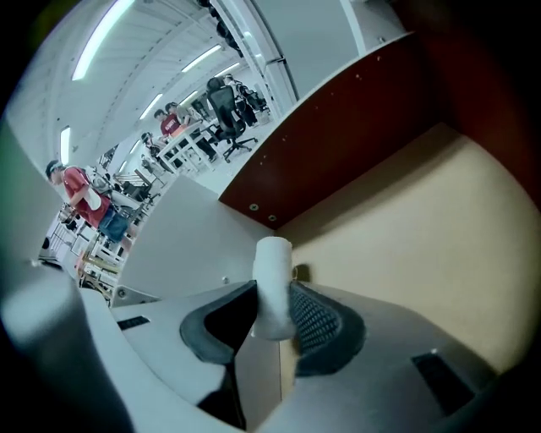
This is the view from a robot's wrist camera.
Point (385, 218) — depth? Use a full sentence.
The camera sees point (385, 218) at a depth of 4.0 inches.
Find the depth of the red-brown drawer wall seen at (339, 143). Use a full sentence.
In this image, the depth of the red-brown drawer wall seen at (339, 143) is roughly 4.0 inches.
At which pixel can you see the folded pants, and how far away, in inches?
I can't spot any folded pants.
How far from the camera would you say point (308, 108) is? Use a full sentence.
From where the picture was taken, point (308, 108) is about 3.2 inches away.
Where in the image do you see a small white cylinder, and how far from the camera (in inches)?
(273, 262), 4.2 inches
